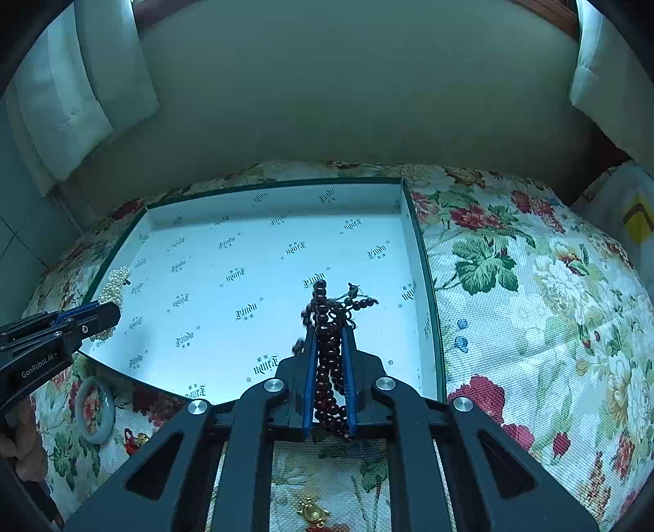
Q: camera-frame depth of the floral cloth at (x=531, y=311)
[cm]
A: Around 16.1 cm
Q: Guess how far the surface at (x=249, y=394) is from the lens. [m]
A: Around 0.067 m
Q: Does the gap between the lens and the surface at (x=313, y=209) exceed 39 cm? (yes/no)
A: No
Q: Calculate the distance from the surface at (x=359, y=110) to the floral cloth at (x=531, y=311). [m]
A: Around 0.359 m
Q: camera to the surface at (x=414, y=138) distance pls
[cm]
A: Around 35.8 cm
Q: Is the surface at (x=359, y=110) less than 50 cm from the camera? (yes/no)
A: Yes
